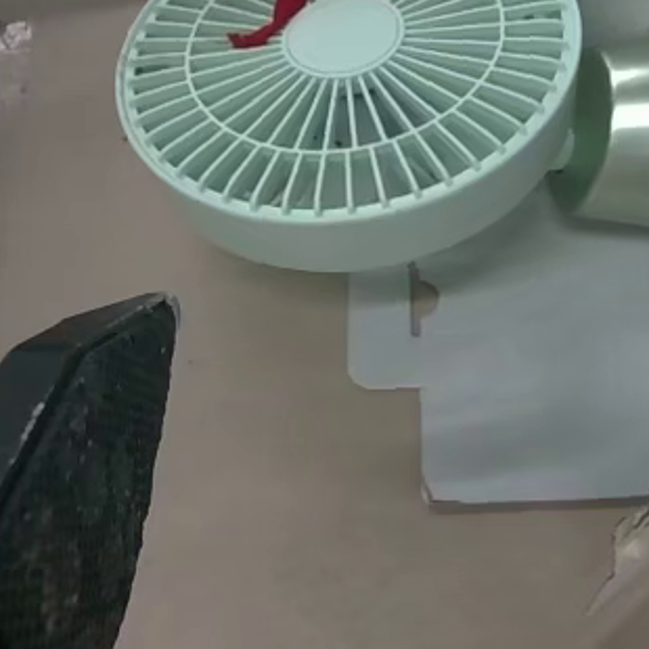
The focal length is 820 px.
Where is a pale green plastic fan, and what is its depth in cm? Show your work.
Location: (361, 141)
Opposite edges: (118, 85), (570, 85)
Span in pixels = 570 - 118 = 452 px
True span ≈ 13.7 cm
Distance = focal length · true span / span in pixels = 820 · 13.7 / 452 = 24.9 cm
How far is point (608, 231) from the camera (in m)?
0.29
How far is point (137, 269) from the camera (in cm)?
29.8
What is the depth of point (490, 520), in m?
0.24
